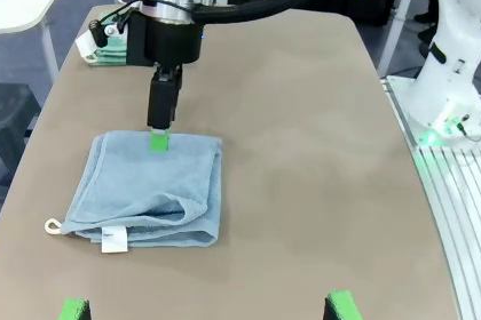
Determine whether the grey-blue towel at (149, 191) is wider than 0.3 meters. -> no
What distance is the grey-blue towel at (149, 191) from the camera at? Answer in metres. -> 0.546 meters, roughly.
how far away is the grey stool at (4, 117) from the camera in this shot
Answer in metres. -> Maybe 1.296 meters.
